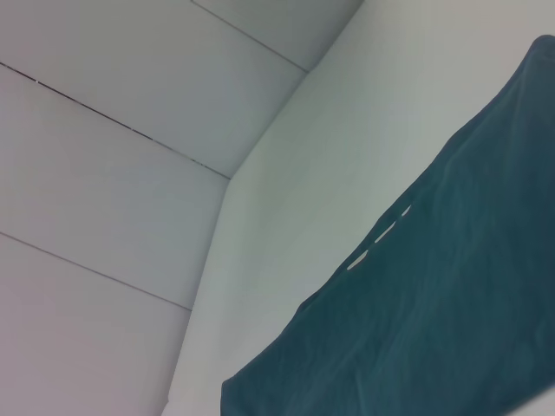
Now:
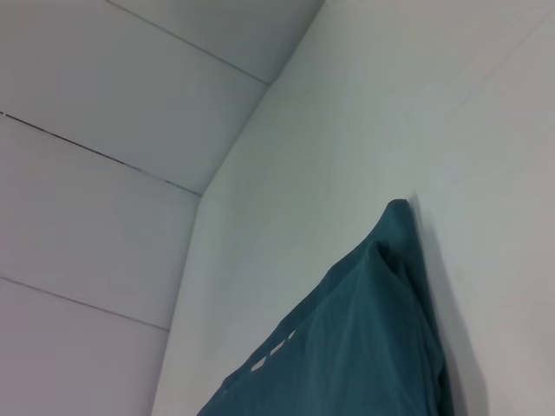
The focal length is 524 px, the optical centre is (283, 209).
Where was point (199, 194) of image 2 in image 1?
[228, 177]
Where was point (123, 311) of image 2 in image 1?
[145, 286]
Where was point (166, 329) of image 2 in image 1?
[188, 309]
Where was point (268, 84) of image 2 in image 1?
[306, 71]
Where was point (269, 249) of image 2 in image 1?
[298, 238]
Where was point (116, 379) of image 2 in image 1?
[134, 352]
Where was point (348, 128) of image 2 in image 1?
[391, 123]
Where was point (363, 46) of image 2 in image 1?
[412, 40]
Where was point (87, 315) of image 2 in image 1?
[110, 287]
